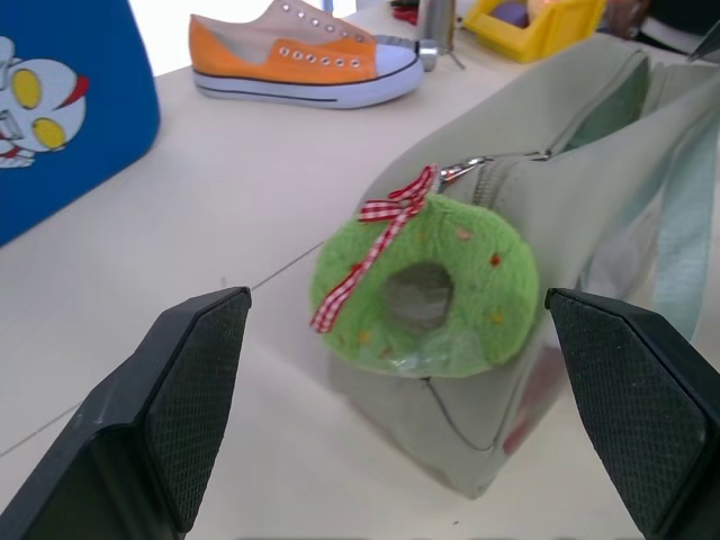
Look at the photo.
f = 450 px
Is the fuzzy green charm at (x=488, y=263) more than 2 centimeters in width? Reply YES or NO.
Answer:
YES.
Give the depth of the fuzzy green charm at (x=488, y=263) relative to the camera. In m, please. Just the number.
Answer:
0.124
